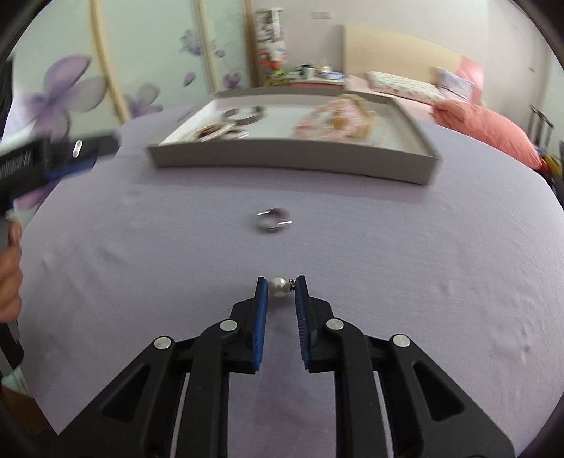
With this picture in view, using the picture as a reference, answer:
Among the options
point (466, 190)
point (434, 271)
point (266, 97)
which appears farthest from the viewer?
point (266, 97)

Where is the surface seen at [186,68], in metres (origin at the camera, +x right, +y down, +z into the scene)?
(-0.566, -0.958, 0.942)

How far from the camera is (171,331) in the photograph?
0.12 m

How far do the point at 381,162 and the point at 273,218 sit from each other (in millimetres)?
111

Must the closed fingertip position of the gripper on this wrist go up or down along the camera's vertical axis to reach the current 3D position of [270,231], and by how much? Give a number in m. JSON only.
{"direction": "up", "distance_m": 0.034}

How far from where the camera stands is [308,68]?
4.989 feet

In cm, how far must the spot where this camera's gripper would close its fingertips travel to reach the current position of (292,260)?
2.3

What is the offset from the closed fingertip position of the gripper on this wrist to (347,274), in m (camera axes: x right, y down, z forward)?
(0.042, -0.007, 0.007)

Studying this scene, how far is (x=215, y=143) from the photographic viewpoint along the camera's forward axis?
0.20 meters

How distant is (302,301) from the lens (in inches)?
3.63

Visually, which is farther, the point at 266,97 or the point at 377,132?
the point at 266,97

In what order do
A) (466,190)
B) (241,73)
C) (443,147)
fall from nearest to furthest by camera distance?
1. (466,190)
2. (443,147)
3. (241,73)

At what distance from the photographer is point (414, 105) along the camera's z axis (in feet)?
3.81

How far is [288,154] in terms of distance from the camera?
0.638ft

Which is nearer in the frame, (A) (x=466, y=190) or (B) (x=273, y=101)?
(A) (x=466, y=190)

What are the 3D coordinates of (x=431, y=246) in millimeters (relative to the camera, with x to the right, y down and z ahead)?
(119, 14, 143)

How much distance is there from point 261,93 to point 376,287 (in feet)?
1.17

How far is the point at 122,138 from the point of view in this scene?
13.93 inches

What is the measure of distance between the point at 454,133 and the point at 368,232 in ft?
1.12

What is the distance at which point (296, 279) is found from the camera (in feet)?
0.38

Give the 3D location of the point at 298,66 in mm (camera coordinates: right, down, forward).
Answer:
(168, -1585, 1684)

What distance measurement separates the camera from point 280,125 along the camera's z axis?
0.28 meters

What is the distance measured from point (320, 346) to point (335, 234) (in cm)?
10.0

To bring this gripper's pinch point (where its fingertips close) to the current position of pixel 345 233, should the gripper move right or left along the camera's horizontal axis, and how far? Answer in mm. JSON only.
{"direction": "right", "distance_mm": 46}

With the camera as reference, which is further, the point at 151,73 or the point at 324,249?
the point at 151,73

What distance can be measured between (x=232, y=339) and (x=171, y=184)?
0.20 metres

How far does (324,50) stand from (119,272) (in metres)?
2.25
